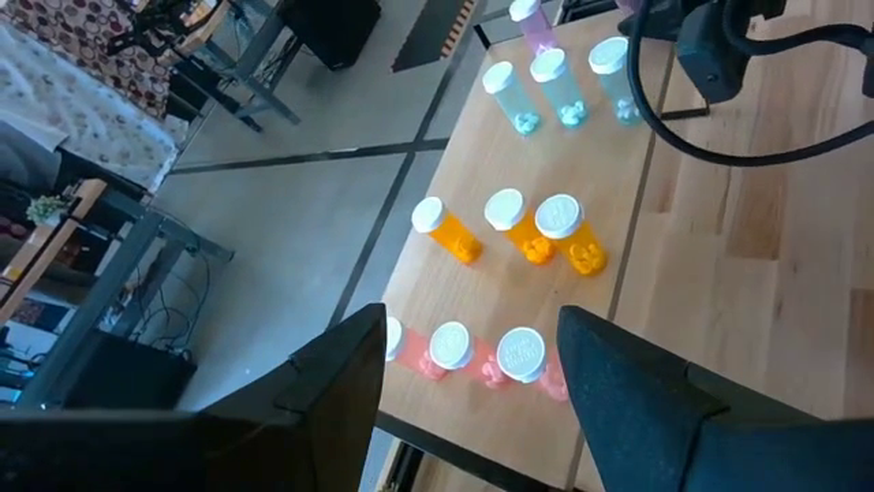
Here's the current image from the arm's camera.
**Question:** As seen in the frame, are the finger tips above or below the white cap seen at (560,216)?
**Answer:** Below

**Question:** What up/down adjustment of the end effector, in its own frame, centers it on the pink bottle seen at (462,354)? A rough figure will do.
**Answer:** Down by 8 centimetres

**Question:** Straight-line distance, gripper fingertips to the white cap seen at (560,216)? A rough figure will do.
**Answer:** 16 centimetres

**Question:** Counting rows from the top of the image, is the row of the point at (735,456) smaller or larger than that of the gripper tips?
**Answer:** Larger

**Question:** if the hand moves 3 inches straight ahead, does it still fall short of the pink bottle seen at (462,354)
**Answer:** Yes

